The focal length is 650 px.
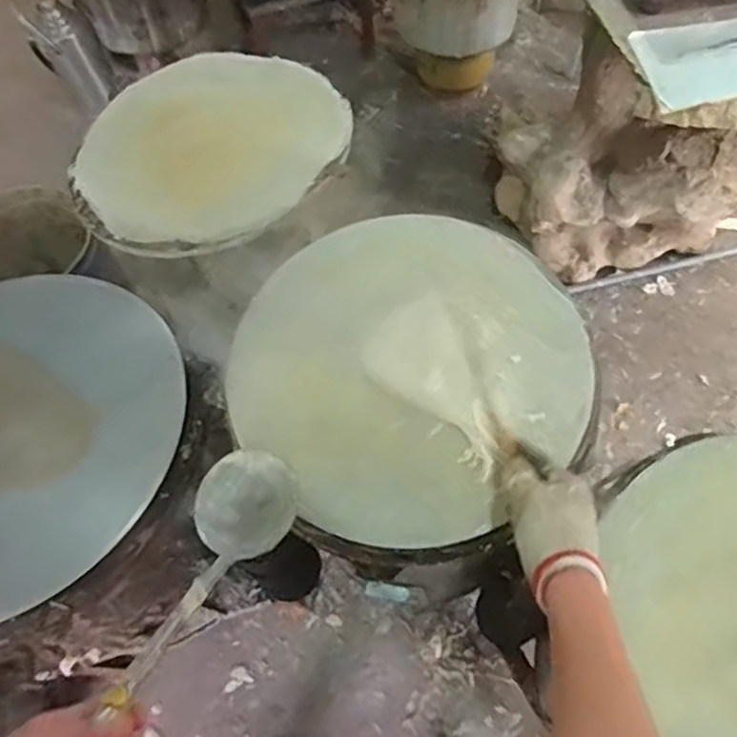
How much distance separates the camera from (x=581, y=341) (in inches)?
27.99

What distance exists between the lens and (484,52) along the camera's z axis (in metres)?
1.901

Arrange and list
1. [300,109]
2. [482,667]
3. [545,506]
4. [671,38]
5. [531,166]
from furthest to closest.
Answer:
[531,166] → [482,667] → [671,38] → [300,109] → [545,506]

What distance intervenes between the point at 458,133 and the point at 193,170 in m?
1.406

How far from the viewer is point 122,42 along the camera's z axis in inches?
80.81

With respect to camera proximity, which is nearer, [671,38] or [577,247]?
[671,38]

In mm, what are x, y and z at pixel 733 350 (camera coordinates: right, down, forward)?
(924, -47, 1579)

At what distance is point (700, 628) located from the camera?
584 millimetres

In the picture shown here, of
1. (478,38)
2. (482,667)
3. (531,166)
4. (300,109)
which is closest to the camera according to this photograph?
(300,109)

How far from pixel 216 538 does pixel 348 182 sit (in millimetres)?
1368

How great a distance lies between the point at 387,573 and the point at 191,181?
55.7 centimetres

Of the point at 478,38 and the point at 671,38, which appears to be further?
the point at 478,38

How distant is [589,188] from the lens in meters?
1.463

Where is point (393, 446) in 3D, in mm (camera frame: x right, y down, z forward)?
(27, 77, 677)

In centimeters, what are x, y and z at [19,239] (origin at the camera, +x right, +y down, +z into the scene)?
(-77.7, -29.5, 149.8)

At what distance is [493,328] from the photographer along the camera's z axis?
2.343 ft

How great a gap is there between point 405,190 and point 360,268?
1.201 m

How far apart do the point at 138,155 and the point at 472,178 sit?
123.5 cm

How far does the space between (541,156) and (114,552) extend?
127.9cm

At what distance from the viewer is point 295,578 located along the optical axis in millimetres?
1078

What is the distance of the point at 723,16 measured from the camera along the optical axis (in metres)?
1.080

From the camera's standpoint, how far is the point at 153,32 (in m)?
1.992

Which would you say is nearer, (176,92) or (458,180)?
(176,92)
